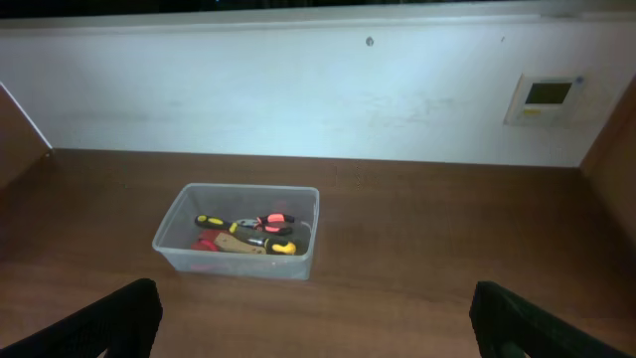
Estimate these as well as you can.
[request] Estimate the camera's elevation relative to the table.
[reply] about 59.2cm
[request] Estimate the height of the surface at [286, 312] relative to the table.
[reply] about 0.0cm
